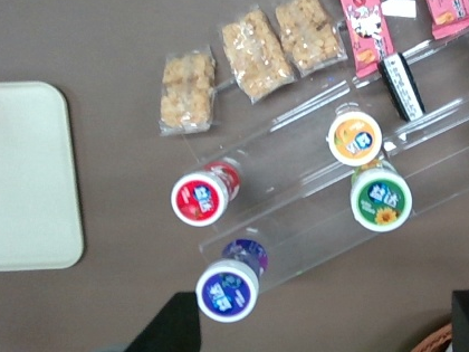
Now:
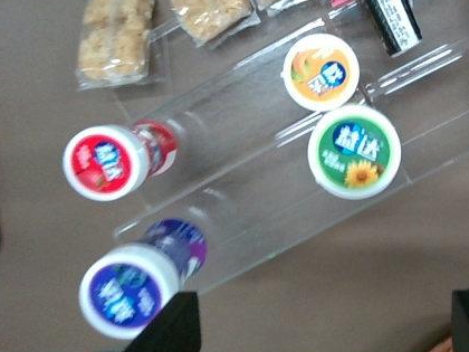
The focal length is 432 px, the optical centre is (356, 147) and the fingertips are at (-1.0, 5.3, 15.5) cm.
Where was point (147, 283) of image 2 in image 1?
[242, 285]
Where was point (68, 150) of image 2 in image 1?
[174, 190]
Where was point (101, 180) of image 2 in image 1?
[197, 211]
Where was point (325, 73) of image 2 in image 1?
[358, 140]
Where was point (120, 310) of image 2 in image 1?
[223, 303]
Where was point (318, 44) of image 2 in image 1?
[354, 119]
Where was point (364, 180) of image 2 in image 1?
[387, 219]
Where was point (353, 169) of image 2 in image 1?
[380, 212]
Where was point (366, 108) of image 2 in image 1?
[389, 172]
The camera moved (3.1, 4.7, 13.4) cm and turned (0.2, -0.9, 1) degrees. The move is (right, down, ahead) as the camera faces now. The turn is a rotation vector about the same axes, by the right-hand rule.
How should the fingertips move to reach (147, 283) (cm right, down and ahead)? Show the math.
In image 1: (242, 285)
Lens distortion: small
Corrected for the turn = (242, 285) rotated by (-0.2, 0.9, -1) degrees = (252, 288)
Shift in x = 252 - 147 = 105 px
Pixels from centre = 252 - 356 = -104 px
Depth = (focal length * move right - pixels from centre * move ahead) / shift = (432 * 3.1 - (-104) * 13.4) / 105 = (1339.2 - (-1393.6)) / 105 = 2732.8 / 105 = 26.0 cm
Right of the camera ≈ -12.7 cm
Down from the camera ≈ 8.3 cm
Offset = (right, down, depth) - fingertips = (-12.7, 8.3, 26.0) - (-1.0, 5.3, 15.5) = (-11.7, 3.0, 10.5) cm
Would the fingertips close on that exact spot? no
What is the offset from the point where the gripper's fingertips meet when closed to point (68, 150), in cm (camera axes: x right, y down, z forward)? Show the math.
In image 1: (174, 190)
Lens distortion: small
Corrected for the turn = (174, 190) rotated by (-0.2, 0.9, -1) degrees = (183, 194)
Shift in x = 183 - 68 = 115 px
Pixels from centre = 183 - 356 = -173 px
Depth = (focal length * move right - pixels from centre * move ahead) / shift = (432 * 3.1 - (-173) * 13.4) / 115 = (1339.2 - (-2318.2)) / 115 = 3657.4 / 115 = 31.8 cm
Right of the camera ≈ -21.5 cm
Down from the camera ≈ 0.2 cm
Offset = (right, down, depth) - fingertips = (-21.5, 0.2, 31.8) - (-1.0, 5.3, 15.5) = (-20.5, -5.1, 16.3) cm
Would the fingertips close on that exact spot? no
